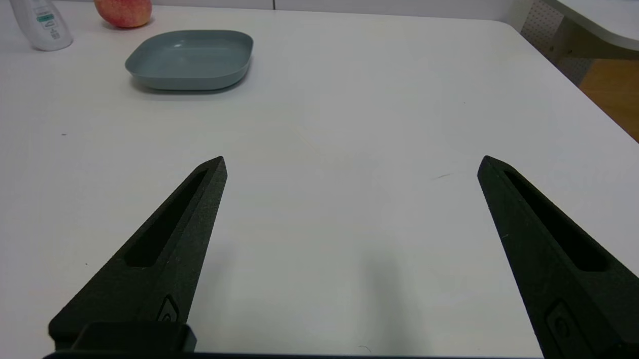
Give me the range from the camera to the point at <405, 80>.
~39.9cm
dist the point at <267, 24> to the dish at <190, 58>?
~16.0cm
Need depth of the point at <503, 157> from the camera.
~29.6cm
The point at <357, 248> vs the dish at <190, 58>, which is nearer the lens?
the point at <357, 248>
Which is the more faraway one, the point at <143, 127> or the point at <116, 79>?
the point at <116, 79>
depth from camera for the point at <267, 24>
~52.9cm
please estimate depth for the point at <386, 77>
~40.4cm
